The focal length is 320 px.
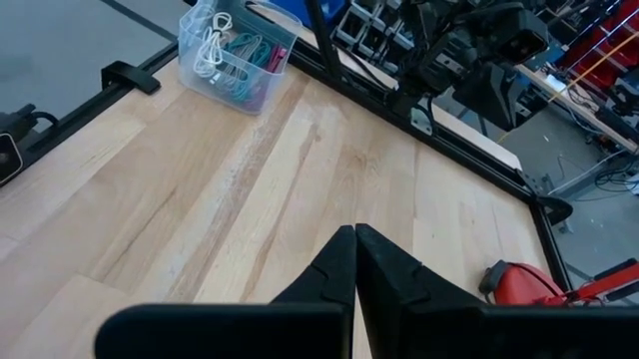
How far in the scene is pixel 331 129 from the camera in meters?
0.534

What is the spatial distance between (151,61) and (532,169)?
11.667 ft

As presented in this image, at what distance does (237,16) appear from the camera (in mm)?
523

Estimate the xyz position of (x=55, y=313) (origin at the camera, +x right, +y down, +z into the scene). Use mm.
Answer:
(-197, 98, 238)

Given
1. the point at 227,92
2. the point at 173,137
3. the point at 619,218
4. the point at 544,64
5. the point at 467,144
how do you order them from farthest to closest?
the point at 619,218 → the point at 544,64 → the point at 467,144 → the point at 227,92 → the point at 173,137

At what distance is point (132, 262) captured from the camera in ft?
0.923

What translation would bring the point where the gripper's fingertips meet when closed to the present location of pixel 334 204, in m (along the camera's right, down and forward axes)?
(0.009, 0.013, 0.326)

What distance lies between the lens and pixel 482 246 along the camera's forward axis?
0.531m

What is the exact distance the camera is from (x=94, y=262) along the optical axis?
10.55 inches

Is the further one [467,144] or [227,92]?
[467,144]

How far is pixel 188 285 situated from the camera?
291 mm

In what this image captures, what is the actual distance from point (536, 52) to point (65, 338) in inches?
21.56

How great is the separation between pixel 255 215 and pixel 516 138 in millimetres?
3808

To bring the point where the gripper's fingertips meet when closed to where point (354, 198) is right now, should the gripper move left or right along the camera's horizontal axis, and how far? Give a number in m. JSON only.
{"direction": "right", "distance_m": 0.038}

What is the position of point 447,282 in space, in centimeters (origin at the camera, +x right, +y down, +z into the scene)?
(2.6, 2.1, 6.6)

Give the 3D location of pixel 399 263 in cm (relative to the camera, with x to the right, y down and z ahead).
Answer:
(1.8, 1.9, 7.4)

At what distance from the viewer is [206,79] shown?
422mm

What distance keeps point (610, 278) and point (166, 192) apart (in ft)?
1.673

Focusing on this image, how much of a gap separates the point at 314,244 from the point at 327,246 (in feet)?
0.997

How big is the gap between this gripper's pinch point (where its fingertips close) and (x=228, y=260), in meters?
0.244

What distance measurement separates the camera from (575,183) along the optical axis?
8.969 ft

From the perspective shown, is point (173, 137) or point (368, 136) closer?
point (173, 137)

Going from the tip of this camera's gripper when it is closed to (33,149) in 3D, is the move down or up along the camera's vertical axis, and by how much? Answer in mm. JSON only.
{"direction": "up", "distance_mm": 49}

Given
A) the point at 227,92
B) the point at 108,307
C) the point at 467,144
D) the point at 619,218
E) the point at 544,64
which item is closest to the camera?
the point at 108,307

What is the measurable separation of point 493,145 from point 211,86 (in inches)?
27.17

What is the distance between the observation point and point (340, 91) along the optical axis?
61.5cm
